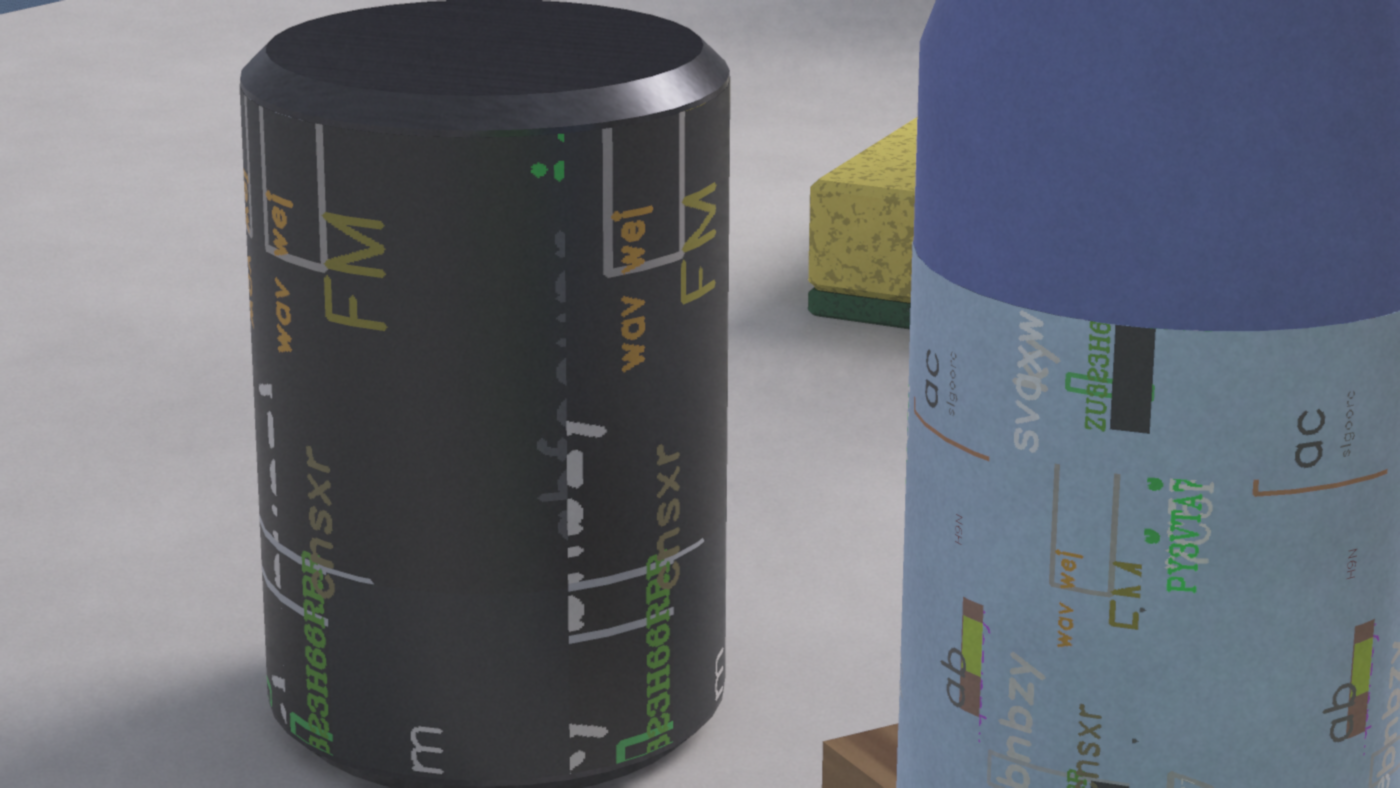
Tell me which of point <990, 377> and point <374, 455> sits nearer to the lens.
Answer: Point <990, 377> is closer.
How far is the can at pixel <490, 387> from me, looking through this camera? (in inches)
Answer: Looks like 17.2 inches.
Is point <1223, 532> less than 6.8 inches out from the lens? Reply YES or NO.
Answer: NO
Distance of the can at pixel <490, 387> relative to point <571, 171>? (in inches)
Answer: I get 1.3 inches.
What distance is point <1072, 655> from the camera at? (in inches)
Answer: About 12.8 inches.
